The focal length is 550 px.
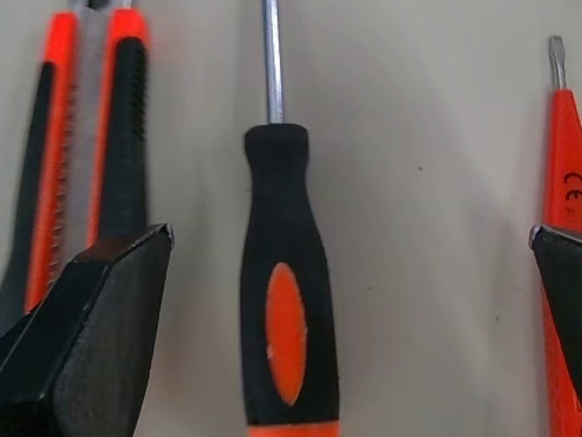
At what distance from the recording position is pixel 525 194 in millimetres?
141

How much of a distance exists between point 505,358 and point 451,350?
0.01 m

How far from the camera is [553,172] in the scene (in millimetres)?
137

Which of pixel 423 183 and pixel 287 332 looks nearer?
pixel 287 332

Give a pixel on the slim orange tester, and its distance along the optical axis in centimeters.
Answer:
(572, 183), 13.5 centimeters

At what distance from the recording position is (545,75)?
148mm

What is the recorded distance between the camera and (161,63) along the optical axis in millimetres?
161

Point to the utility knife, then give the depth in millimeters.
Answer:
(87,146), 149 millimeters

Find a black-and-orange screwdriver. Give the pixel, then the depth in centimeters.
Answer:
[277,283], 12.4 centimeters

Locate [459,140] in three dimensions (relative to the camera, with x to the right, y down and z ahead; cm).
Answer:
(4.5, -2.1, 14.6)

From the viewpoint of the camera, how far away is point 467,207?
0.465 feet

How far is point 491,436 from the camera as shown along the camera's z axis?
0.417 ft

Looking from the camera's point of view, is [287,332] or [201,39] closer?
[287,332]

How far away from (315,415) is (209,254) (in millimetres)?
50

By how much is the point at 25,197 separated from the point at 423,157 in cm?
10.4

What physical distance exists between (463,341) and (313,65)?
0.09m

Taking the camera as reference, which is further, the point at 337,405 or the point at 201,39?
the point at 201,39

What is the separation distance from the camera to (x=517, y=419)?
0.13m

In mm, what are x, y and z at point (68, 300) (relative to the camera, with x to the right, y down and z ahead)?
(-28, 10, 70)

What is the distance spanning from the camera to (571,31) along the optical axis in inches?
5.89
